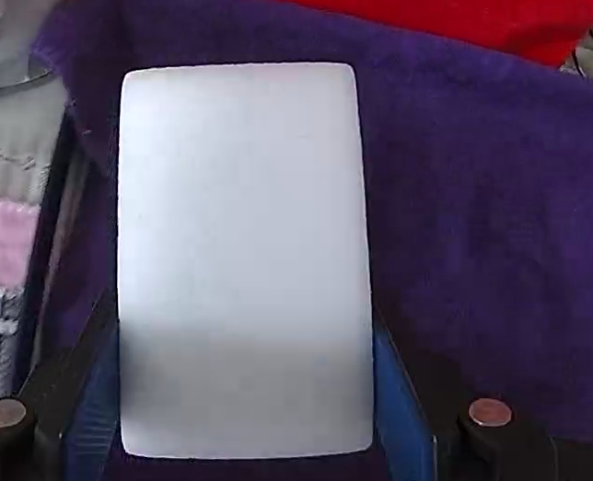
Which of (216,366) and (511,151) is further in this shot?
(511,151)

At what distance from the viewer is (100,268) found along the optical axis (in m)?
0.188

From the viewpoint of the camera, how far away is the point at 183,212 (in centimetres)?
10.2

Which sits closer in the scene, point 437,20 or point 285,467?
point 285,467

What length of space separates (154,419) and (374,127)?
0.590 feet

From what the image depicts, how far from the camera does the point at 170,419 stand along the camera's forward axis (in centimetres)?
10.0

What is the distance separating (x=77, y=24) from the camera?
18.4 cm

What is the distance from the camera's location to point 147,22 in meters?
0.209

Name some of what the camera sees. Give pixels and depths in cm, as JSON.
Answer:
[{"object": "purple towel", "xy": [529, 241], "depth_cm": 25.3}, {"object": "white foam block", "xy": [241, 249], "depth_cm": 10.4}]

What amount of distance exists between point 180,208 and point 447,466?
2.52 inches

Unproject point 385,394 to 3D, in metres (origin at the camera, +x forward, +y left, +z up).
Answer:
(0.100, -0.016, -0.028)

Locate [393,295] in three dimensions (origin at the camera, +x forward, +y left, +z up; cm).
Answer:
(22.4, -3.9, -2.3)

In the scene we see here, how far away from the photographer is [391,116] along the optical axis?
0.251 metres

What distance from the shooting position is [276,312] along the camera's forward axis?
10.4cm

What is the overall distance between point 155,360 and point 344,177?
0.050 metres

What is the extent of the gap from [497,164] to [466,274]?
6.3 cm

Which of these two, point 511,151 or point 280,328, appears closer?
point 280,328

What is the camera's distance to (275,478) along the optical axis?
0.187 meters
